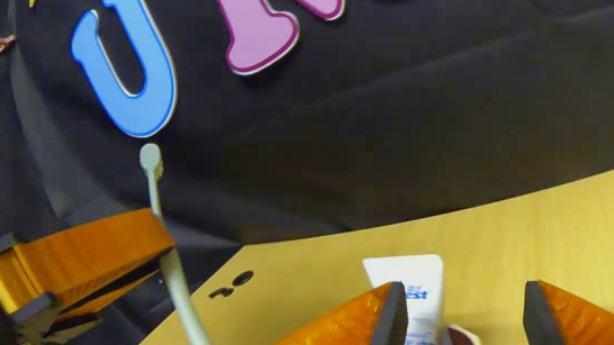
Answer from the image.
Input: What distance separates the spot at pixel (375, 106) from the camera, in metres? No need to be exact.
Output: about 0.43 m
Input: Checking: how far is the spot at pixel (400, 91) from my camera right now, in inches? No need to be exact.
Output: about 16 in
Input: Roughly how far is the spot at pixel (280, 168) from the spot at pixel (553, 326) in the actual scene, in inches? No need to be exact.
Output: about 21 in
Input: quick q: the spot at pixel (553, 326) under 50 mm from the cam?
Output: no
